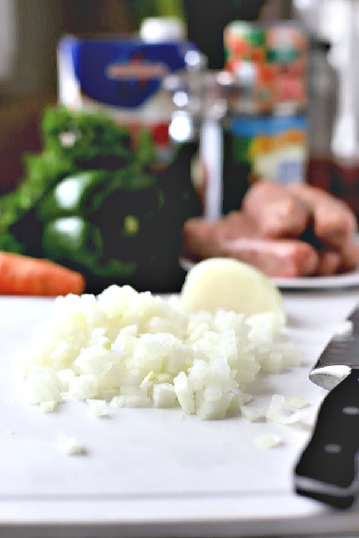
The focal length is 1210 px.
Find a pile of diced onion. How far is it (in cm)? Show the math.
Pixel: (149, 354)
Opposite edges: (17, 352), (300, 357)
Size in the image = √((300 - 17)² + (357 - 352)²) = 283 px
Real size ≈ 17.1 cm
Distance from the camera = focal length × real size / size in the image = 1210 × 17.1 / 283 = 73.1 cm
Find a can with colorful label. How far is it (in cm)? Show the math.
Pixel: (262, 153)
Opposite edges: (223, 183), (307, 119)
Size in the image = √((307 - 223)² + (183 - 119)²) = 106 px
Real size ≈ 9.2 cm
Distance from the camera = focal length × real size / size in the image = 1210 × 9.2 / 106 = 105.0 cm
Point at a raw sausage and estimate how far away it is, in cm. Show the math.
Pixel: (248, 245)
Opposite edges: (183, 229), (316, 263)
Size in the image = √((316 - 183)² + (263 - 229)²) = 137 px
Real size ≈ 10.9 cm
Distance from the camera = focal length × real size / size in the image = 1210 × 10.9 / 137 = 96.3 cm
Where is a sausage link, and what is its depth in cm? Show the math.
Pixel: (276, 210)
Opposite edges: (246, 192), (305, 228)
Size in the image = √((305 - 246)² + (228 - 192)²) = 69 px
Real size ≈ 5.5 cm
Distance from the camera = focal length × real size / size in the image = 1210 × 5.5 / 69 = 96.4 cm
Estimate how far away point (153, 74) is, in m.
1.089
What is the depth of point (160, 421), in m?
0.696
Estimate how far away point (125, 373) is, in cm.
71.7
